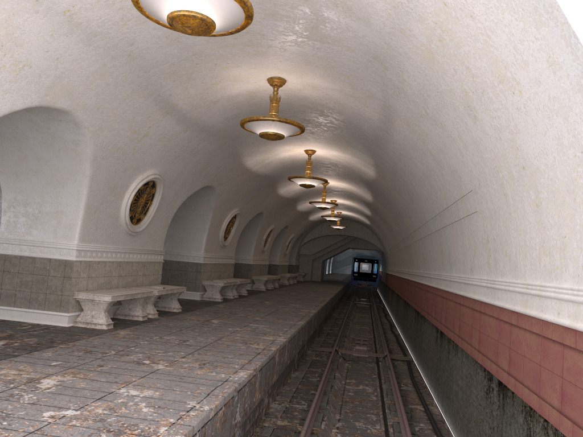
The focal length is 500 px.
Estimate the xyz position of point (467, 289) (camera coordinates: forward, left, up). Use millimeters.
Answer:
(6408, -2229, -900)

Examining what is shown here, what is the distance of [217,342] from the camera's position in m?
7.14

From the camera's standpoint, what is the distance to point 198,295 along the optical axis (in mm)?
13377

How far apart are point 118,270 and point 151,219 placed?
1.40 metres

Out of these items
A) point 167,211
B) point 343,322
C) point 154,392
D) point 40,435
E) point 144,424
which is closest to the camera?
point 40,435

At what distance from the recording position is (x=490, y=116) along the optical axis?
4.22m

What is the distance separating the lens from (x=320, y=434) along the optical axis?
6713 millimetres

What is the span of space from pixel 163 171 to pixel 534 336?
7249mm

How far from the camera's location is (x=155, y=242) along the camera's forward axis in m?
10.3

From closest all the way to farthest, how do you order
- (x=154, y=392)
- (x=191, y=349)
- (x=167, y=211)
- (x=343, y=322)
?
(x=154, y=392), (x=191, y=349), (x=167, y=211), (x=343, y=322)

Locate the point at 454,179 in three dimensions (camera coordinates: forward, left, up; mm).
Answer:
(6349, -2044, 490)

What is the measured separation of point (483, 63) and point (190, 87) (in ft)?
15.9

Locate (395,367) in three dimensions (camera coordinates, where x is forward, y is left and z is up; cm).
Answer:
(1173, -241, -346)

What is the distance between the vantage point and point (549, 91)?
309 cm

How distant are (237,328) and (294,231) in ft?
58.7

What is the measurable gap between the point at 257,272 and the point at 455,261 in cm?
1364

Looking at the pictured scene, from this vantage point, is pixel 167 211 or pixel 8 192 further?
pixel 167 211

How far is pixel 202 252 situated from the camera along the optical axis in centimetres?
1348

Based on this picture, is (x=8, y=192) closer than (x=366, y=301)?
Yes

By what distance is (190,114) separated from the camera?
8416 mm

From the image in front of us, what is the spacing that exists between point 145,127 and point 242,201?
7227 mm

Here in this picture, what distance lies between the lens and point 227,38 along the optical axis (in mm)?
6417

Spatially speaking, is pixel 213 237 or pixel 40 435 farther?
pixel 213 237
